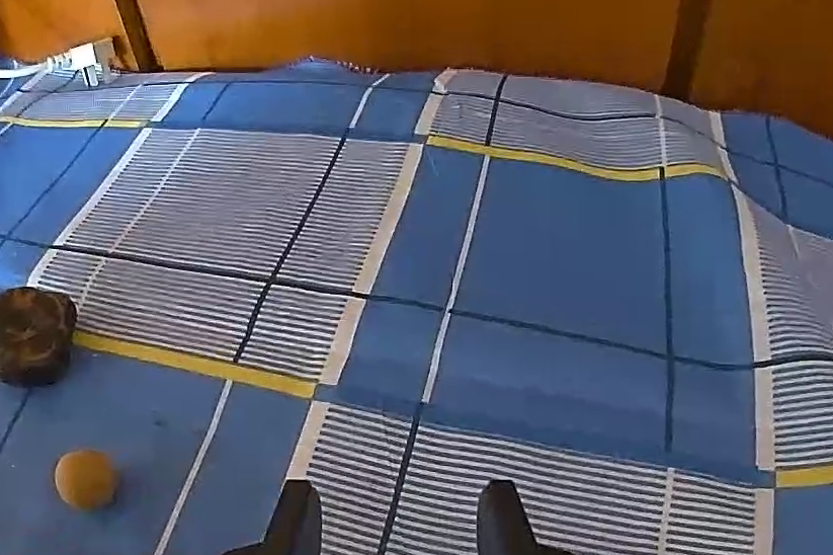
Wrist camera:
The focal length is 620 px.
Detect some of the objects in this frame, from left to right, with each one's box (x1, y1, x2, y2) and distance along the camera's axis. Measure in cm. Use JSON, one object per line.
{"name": "white power plug", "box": [45, 37, 116, 88], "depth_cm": 39.5}
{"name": "small brown ball", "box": [54, 449, 117, 509], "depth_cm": 20.4}

